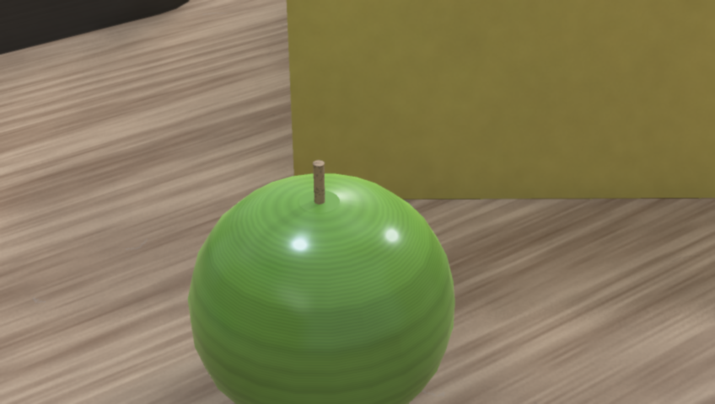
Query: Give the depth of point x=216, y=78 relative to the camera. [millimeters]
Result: around 405 mm
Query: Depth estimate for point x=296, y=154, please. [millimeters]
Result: around 320 mm
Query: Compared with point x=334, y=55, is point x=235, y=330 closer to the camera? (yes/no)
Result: yes
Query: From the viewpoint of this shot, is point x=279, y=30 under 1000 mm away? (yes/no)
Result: yes
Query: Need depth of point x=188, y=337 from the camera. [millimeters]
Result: around 275 mm
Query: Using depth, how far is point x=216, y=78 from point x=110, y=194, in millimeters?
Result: around 89 mm
